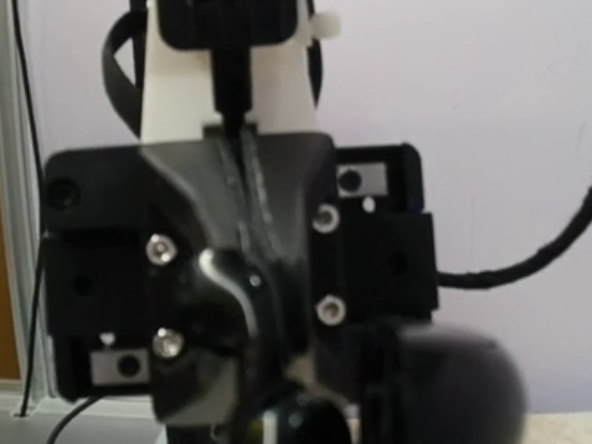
Q1. Checking: how far is the point at column 71, row 210 from my camera right now?
A1. 177 mm

Q2. What depth would a depth sensor at the camera report for the point at column 66, row 121?
A2. 798 mm

Q3. what's the real distance the point at column 463, row 134 to the point at column 16, row 425
A3. 579 mm

Q4. Quick one: depth of the point at column 16, row 425?
A4. 786 mm

Q5. If I'm looking through this camera, how far away is the point at column 77, row 62?
A5. 783 mm

Q6. Find the distance between the point at column 11, row 12 and the camera.
A6. 755 mm

